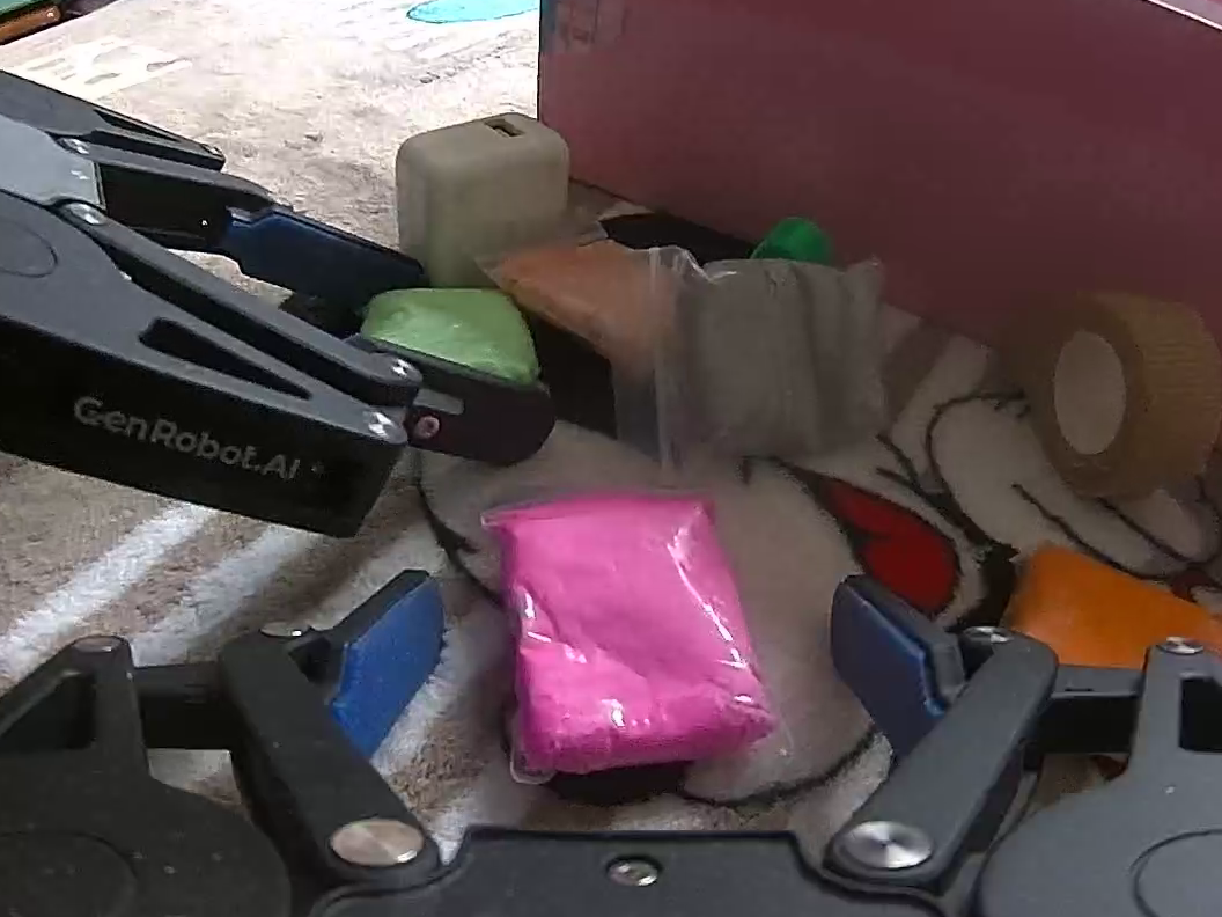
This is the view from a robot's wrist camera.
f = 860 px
- How wide is the magenta clay bag where the fingers would close on it, in centimeters? Leave out the unit.
= 3.8
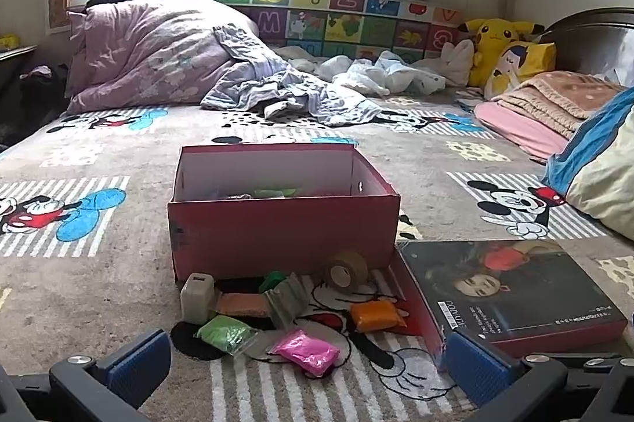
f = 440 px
- How wide is the tape roll where the fingers would close on it, in centimeters? Leave out the unit.
= 5.1
